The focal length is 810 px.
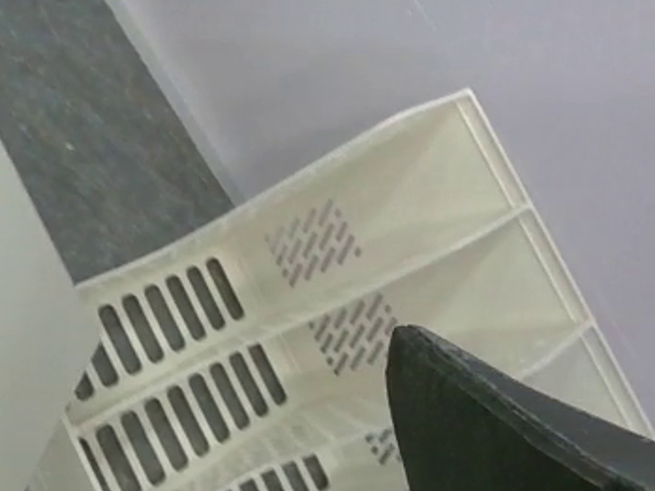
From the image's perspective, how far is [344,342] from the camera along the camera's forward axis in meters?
0.66

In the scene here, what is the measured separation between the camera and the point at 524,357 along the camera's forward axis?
534mm

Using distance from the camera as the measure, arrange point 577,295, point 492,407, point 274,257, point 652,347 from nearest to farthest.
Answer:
1. point 492,407
2. point 577,295
3. point 652,347
4. point 274,257

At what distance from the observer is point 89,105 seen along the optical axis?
668 millimetres

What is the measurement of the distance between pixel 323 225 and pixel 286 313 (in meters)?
0.09

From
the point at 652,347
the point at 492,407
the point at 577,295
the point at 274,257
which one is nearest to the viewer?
the point at 492,407

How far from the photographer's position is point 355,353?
0.66m

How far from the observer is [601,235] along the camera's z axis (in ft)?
2.01

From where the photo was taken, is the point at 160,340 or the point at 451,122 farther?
the point at 160,340

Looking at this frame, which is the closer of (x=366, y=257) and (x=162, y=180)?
(x=366, y=257)

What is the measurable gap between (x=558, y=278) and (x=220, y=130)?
0.34m

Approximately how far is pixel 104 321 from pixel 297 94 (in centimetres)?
25.4

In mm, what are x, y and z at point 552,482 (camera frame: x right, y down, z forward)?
(23, 25, 92)

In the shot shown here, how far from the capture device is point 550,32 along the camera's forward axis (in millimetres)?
574

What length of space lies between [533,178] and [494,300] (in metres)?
0.11

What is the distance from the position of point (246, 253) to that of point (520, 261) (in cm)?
23.8

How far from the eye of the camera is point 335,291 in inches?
25.10

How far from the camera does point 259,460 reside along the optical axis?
2.129 ft

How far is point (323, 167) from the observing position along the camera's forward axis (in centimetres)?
52.8

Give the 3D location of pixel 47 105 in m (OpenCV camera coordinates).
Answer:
(-0.229, -0.116, 0.639)

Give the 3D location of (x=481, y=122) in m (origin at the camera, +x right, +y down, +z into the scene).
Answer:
(0.092, -0.077, 0.533)

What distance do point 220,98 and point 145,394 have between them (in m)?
0.29

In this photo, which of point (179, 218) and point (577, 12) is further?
point (179, 218)
